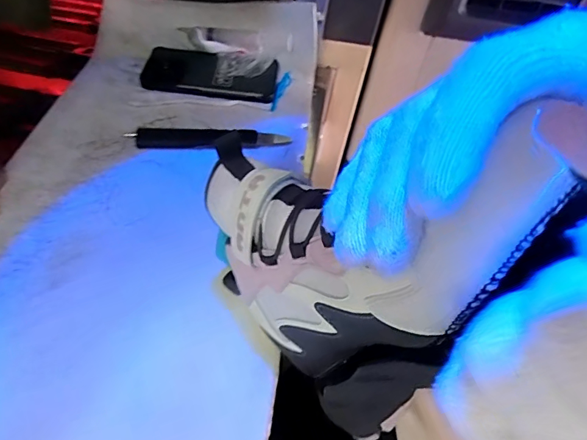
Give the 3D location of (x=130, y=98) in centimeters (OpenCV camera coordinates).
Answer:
(-19.5, -14.5, 51.3)

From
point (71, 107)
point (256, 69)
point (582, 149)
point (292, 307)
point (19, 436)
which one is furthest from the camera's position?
point (256, 69)

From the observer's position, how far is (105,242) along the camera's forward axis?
385mm

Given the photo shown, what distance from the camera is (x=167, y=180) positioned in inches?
17.52

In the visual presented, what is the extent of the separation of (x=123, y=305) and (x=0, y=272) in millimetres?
106

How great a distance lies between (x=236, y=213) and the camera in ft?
0.870

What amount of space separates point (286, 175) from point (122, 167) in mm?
252

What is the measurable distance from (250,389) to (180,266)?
0.120 meters

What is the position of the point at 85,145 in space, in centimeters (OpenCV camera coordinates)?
(-22.5, -8.0, 46.1)

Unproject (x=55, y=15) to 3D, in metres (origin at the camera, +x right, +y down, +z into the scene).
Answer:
(-0.396, -0.340, 0.702)

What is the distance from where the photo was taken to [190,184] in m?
0.442

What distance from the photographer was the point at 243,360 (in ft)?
1.109

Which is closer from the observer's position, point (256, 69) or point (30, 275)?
point (30, 275)

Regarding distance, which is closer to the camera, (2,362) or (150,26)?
(2,362)

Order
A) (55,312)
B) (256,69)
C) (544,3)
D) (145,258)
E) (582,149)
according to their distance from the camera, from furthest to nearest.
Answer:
(544,3) → (256,69) → (145,258) → (55,312) → (582,149)

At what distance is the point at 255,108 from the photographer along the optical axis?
0.536 meters

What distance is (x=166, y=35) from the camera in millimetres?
588

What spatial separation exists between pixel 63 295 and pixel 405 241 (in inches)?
11.78

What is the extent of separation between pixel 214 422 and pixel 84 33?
0.654 meters

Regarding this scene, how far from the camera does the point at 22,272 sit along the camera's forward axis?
1.150 ft

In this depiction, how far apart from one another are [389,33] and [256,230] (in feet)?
1.742

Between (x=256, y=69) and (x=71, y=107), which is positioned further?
(x=256, y=69)

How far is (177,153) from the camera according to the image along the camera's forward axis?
0.469 m
